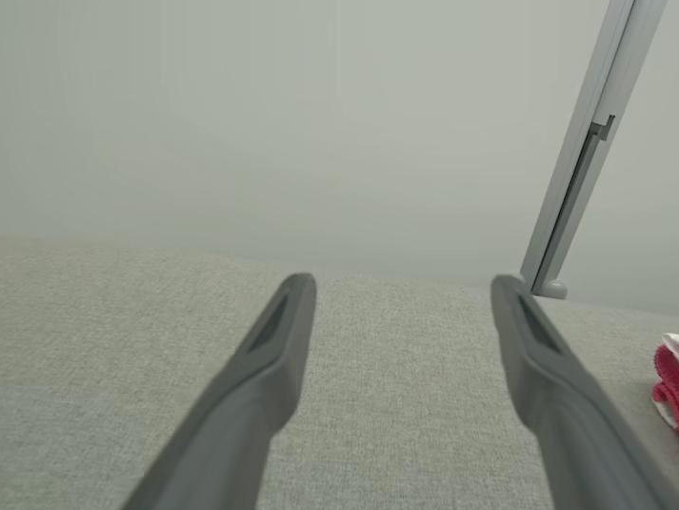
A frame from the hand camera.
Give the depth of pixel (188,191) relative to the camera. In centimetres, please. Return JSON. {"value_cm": 70.9}
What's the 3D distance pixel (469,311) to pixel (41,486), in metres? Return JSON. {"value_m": 0.289}
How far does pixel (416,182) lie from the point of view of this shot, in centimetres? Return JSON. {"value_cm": 65.9}
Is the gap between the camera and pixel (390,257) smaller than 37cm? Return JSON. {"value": false}
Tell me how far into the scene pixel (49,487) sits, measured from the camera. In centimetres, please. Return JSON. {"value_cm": 21.7}
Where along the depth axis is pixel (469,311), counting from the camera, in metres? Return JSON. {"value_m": 0.378}
